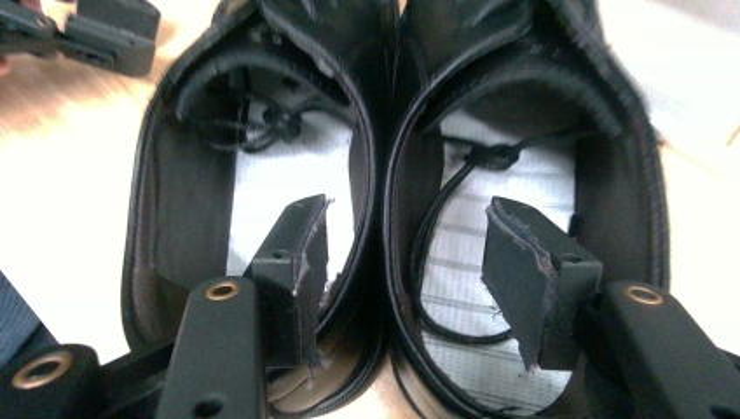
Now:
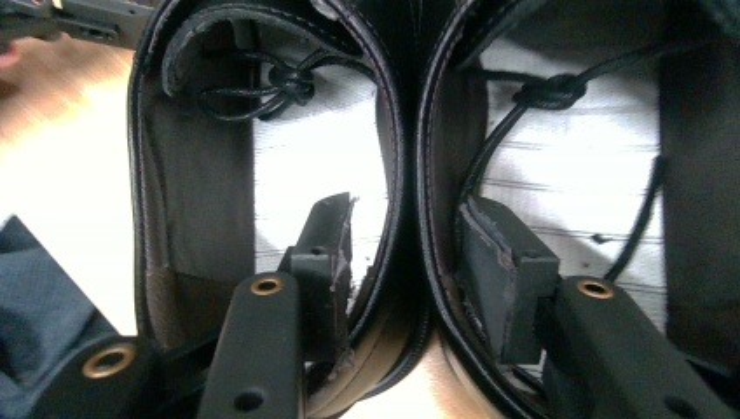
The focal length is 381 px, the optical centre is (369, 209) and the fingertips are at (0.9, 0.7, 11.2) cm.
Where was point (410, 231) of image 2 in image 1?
[374, 248]
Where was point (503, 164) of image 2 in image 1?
[453, 211]
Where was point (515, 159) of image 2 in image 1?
[464, 208]
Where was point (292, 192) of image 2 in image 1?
[262, 220]
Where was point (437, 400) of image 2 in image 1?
out of view
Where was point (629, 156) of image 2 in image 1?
[552, 212]
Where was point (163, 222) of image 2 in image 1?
[153, 228]
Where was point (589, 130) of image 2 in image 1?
[522, 189]
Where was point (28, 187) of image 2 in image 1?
out of view
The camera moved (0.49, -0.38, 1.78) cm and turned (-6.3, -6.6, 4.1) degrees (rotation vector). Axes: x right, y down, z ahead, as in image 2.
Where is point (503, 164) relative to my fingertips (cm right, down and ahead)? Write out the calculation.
In image 1: (453, 211)
Lens distortion: small
With the camera's turn undone = (453, 211) rotated by (6.3, 6.6, -4.1) degrees = (500, 160)
Parallax in y = 160 − 164 = -4 px, too small to triangulate
Depth by eye ≈ 14.2 cm
Right of the camera = (x − centre x) × depth / focal length = (503 − 369) × 14.2 / 381 = 5.0 cm
Down from the camera = (y − centre y) × depth / focal length = (164 − 209) × 14.2 / 381 = -1.7 cm
From the fingertips = (right, down, depth) − fingertips = (5.0, -1.7, 14.2) − (0.9, 0.7, 11.2) = (4.1, -2.4, 3.0) cm
Between the fingers? no
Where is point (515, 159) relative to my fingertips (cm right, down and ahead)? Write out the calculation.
In image 1: (464, 208)
Lens distortion: small
With the camera's turn undone = (464, 208) rotated by (6.3, 6.6, -4.1) degrees = (511, 156)
Parallax in x = 511 − 515 = -4 px, too small to triangulate
Depth by eye ≈ 14.1 cm
Right of the camera = (x − centre x) × depth / focal length = (515 − 369) × 14.1 / 381 = 5.4 cm
Down from the camera = (y − centre y) × depth / focal length = (159 − 209) × 14.1 / 381 = -1.9 cm
From the fingertips = (right, down, depth) − fingertips = (5.4, -1.9, 14.1) − (0.9, 0.7, 11.2) = (4.5, -2.6, 2.9) cm
Between the fingers? no
